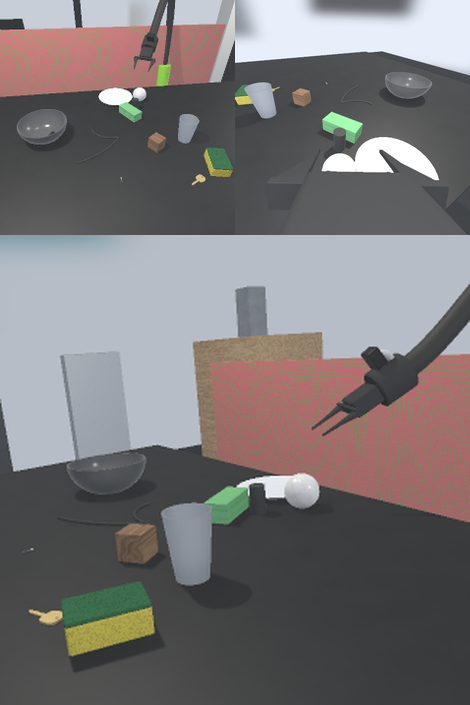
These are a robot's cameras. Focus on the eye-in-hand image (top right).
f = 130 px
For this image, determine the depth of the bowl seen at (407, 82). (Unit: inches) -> about 25.1 inches
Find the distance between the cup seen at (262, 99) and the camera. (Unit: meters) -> about 0.351 meters
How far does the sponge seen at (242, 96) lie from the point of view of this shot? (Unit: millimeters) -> about 429 millimeters
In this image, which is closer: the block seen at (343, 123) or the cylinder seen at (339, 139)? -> the cylinder
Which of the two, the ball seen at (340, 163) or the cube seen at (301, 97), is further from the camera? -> the cube
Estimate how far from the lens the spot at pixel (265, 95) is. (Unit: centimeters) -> about 35.2 centimeters
